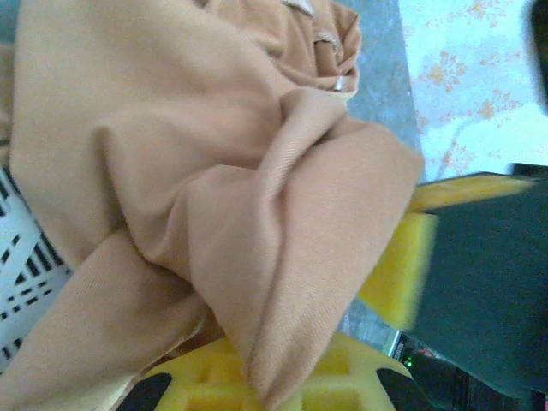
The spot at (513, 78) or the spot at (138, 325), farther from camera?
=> spot at (513, 78)
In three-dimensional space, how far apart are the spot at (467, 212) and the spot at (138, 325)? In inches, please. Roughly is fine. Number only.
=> 4
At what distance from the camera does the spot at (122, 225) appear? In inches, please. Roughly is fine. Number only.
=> 4
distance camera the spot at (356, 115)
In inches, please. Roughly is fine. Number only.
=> 13
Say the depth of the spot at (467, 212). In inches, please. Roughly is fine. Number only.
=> 3
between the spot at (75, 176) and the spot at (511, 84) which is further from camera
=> spot at (511, 84)
